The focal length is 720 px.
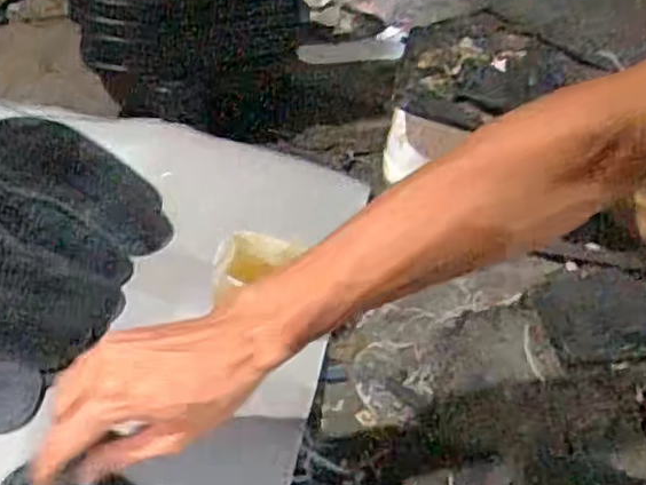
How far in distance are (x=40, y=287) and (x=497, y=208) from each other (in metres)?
0.420

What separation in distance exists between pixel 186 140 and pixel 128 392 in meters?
0.419

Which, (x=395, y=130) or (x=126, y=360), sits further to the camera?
(x=395, y=130)

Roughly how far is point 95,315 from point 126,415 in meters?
0.235

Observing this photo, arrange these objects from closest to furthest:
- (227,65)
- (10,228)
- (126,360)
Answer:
(126,360) → (10,228) → (227,65)

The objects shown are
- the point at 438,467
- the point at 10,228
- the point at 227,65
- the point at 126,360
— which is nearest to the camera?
the point at 126,360

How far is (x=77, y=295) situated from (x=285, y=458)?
24.4 cm

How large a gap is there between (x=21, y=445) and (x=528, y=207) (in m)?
0.392

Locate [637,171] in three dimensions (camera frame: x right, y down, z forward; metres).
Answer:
(0.184, -0.043, 0.452)

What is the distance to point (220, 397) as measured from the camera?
0.446 meters

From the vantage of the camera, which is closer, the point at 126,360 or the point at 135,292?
the point at 126,360

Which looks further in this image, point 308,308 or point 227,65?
point 227,65

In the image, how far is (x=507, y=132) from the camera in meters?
0.453

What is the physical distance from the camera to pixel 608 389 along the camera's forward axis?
2.325 ft

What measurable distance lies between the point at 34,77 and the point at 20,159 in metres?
0.381

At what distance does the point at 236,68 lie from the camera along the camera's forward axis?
2.720ft

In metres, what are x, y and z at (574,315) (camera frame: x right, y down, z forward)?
(0.244, 0.071, 0.750)

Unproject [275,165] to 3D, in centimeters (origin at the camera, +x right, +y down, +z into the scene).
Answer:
(-5.6, -8.9, 82.0)

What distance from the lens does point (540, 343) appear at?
0.730 m

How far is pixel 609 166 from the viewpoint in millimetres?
448

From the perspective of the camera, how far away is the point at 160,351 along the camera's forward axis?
0.439 m

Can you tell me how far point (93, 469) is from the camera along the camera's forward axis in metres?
0.449

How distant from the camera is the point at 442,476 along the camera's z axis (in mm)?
613
